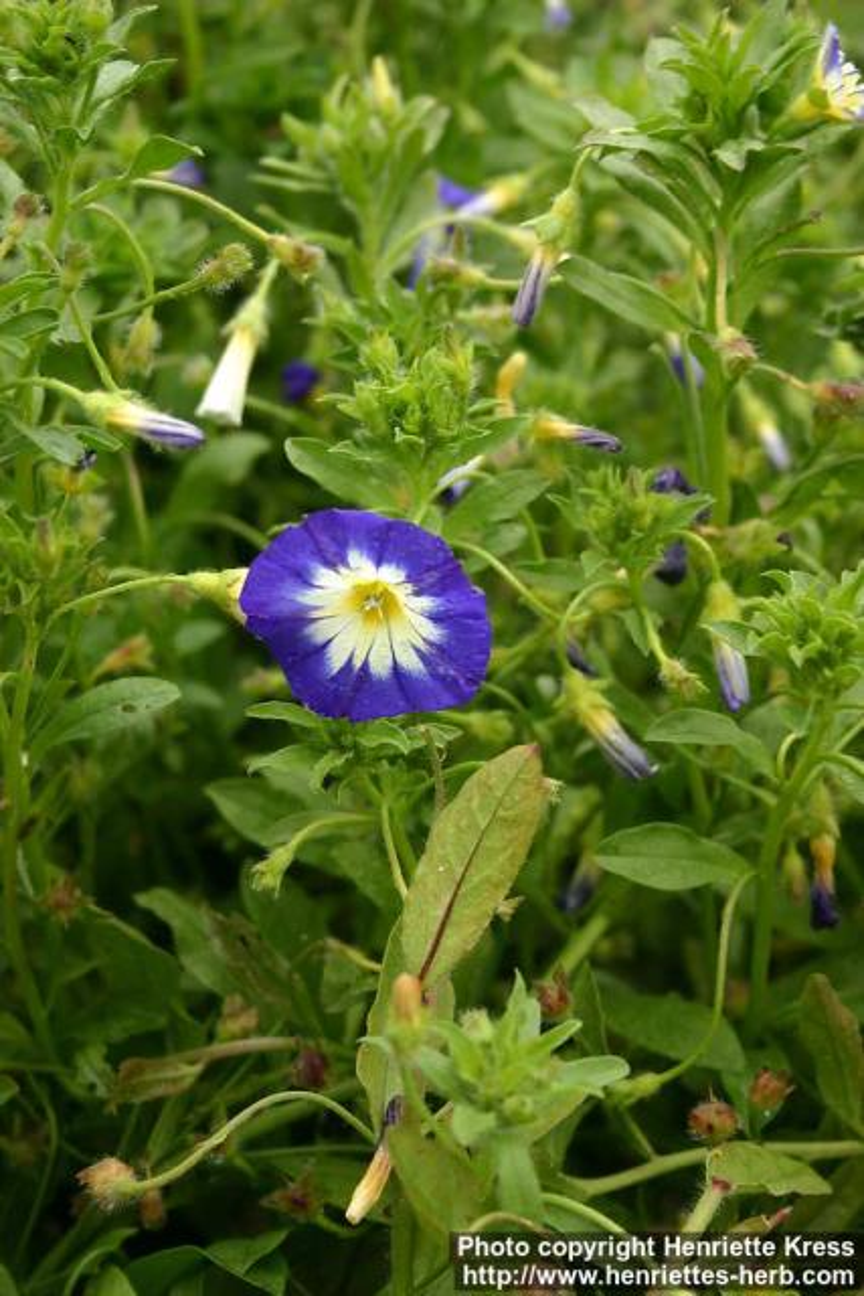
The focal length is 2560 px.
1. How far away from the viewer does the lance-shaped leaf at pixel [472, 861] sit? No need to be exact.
369 mm
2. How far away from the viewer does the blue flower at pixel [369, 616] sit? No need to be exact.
402 mm
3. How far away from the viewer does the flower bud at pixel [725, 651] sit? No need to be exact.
399 mm
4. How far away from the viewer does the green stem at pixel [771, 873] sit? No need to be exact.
404 mm
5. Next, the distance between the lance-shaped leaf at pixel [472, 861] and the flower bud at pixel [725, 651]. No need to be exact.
58 mm
